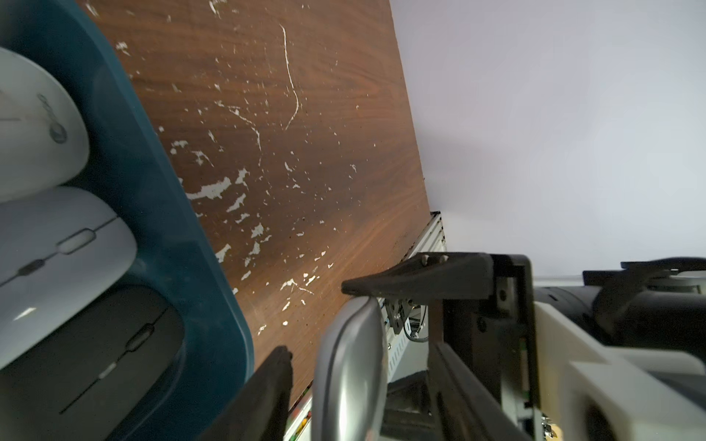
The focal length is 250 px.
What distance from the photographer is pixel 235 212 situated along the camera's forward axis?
0.223m

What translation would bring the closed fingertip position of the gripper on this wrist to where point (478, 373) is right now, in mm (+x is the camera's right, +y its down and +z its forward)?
(65, 27, 36)

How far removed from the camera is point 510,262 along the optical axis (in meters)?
0.130

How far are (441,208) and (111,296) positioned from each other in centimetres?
72.7

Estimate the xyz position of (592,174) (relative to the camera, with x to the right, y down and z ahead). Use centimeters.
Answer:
(55.0, -9.4, 57.6)

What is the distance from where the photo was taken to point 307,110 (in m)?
0.313

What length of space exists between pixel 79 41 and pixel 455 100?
26.40 inches

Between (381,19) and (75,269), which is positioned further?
(381,19)

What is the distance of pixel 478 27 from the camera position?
21.99 inches

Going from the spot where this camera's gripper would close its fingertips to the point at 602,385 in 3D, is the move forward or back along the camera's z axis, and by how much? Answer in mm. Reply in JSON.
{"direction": "back", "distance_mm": 24}

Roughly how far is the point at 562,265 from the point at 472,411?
2.734 feet

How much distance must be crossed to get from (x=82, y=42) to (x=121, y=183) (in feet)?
0.211

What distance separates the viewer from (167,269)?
16.0 cm

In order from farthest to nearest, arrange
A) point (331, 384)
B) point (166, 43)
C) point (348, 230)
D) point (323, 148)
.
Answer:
1. point (348, 230)
2. point (323, 148)
3. point (166, 43)
4. point (331, 384)

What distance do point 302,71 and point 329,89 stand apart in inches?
2.09

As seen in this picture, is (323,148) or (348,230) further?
(348,230)

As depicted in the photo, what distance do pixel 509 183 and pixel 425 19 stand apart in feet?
1.422

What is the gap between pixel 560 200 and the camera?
2.032 feet

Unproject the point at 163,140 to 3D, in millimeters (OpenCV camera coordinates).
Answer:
(-141, -53, 182)

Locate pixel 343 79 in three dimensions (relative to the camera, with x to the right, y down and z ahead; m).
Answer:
(-0.020, -0.203, 0.390)

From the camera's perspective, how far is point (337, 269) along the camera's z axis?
0.336 metres

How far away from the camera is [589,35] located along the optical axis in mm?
495

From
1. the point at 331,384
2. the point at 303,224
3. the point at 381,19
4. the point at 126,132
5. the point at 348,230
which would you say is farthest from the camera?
the point at 381,19

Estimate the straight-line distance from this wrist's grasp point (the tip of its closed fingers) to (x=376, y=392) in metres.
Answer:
0.017

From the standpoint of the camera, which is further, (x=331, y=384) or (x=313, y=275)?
(x=313, y=275)

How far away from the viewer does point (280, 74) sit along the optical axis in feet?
0.915

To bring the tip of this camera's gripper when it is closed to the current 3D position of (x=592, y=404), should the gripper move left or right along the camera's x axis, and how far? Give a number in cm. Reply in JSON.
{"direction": "right", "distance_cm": 6.9}
